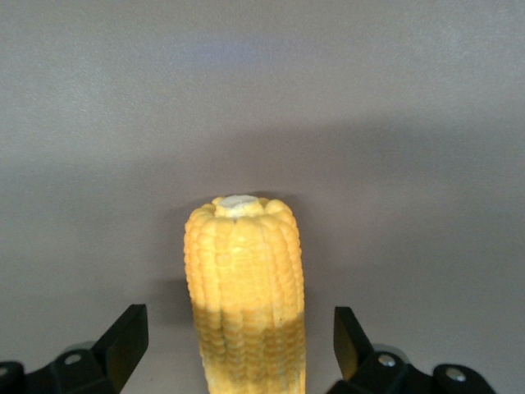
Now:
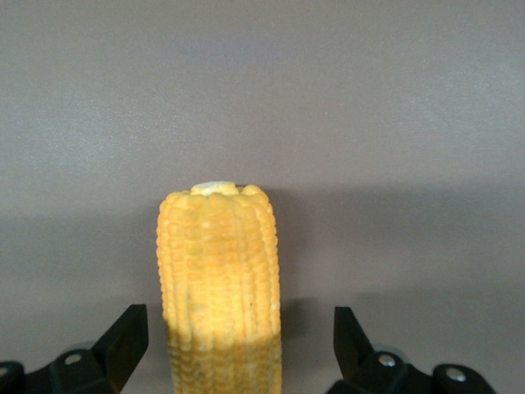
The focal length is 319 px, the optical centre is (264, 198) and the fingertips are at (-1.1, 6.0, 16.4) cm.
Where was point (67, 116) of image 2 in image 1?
[76, 124]
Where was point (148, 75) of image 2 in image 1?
[159, 79]
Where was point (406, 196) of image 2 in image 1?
[415, 202]
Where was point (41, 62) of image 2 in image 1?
[43, 66]
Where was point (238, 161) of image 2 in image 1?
[257, 168]
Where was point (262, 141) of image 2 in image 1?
[279, 146]
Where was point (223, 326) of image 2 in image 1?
[254, 340]
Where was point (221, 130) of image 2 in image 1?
[237, 135]
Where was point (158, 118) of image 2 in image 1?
[172, 125]
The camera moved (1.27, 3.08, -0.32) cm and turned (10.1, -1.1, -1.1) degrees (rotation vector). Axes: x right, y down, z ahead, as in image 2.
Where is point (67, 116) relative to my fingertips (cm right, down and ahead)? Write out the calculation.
In image 1: (76, 124)
Lens distortion: small
Without the rotation = (76, 124) rotated by (-10.1, 1.1, 1.1) degrees = (90, 179)
Disparity in y = 179 − 116 = 63 px
Pixels from centre = 179 − 198 = -19 px
Depth = (focal length × move down − pixels from centre × move ahead) / disparity = (319 × 3.08 − (-19) × (-0.32)) / 63 = (982.52 − 6.08) / 63 = 976.44 / 63 = 15.5 cm
Right of the camera = (x − centre x) × depth / focal length = (67 − 264) × 15.5 / 319 = -9.6 cm
Down from the camera = (y − centre y) × depth / focal length = (116 − 198) × 15.5 / 319 = -4.0 cm
From the fingertips = (right, down, depth) − fingertips = (-9.6, -4.0, 15.5) − (-1.1, 6.0, 16.4) = (-8.5, -10.0, -0.9) cm
Is that point where the fingertips would close? no
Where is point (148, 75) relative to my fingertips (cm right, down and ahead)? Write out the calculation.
In image 1: (159, 79)
Lens distortion: small
Without the rotation = (159, 79) rotated by (-10.1, 1.1, 1.1) degrees = (172, 138)
Disparity in y = 138 − 75 = 63 px
Pixels from centre = 138 − 198 = -60 px
Depth = (focal length × move down − pixels from centre × move ahead) / disparity = (319 × 3.08 − (-60) × (-0.32)) / 63 = (982.52 − 19.2) / 63 = 963.32 / 63 = 15.3 cm
Right of the camera ≈ -5.7 cm
Down from the camera ≈ -6.0 cm
From the fingertips = (right, down, depth) − fingertips = (-5.7, -6.0, 15.3) − (-1.1, 6.0, 16.4) = (-4.6, -12.0, -1.1) cm
Is that point where the fingertips would close? no
